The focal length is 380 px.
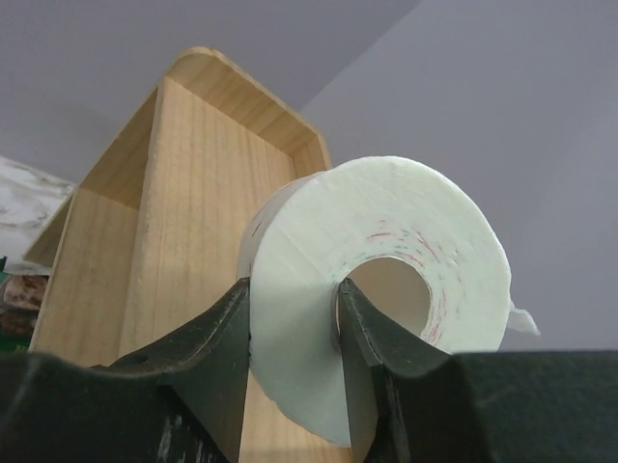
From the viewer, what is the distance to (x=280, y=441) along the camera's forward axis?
0.253 meters

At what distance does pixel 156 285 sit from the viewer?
261 mm

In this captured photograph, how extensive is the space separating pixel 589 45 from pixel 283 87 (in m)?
0.435

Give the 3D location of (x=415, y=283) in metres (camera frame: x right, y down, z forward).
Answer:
(0.040, 0.019, 0.144)

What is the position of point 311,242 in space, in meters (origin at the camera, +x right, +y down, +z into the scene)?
(0.000, 0.003, 0.132)

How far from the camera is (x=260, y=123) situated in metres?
0.464

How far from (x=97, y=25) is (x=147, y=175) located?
0.360m

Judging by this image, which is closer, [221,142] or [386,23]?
[221,142]

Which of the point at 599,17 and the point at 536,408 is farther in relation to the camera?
the point at 599,17

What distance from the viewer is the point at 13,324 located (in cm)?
50.6

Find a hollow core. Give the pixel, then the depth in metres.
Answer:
(386,279), 0.148 metres

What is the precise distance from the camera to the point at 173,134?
0.357m

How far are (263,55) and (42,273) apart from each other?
0.505 m

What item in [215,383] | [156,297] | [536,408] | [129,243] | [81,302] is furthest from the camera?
[129,243]

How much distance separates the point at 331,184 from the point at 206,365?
3.04 inches

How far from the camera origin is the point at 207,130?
1.312 ft

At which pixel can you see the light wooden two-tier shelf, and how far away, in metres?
(183, 211), 0.317 metres

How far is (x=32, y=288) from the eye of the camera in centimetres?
53.2

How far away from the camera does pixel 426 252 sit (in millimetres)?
142
